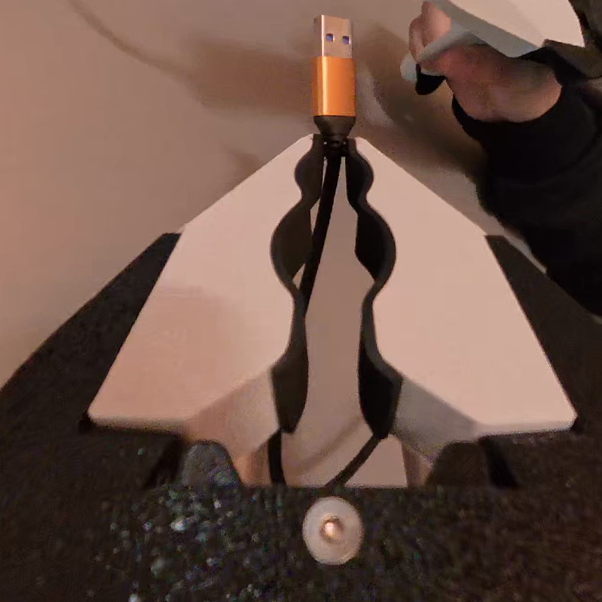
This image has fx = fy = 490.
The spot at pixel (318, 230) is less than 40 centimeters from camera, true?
yep
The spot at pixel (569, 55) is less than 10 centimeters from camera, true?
nope
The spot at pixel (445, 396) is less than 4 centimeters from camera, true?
nope
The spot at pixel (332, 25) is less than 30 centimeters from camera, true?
yep
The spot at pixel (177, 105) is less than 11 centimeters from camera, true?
nope
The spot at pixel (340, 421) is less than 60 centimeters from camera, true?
yep
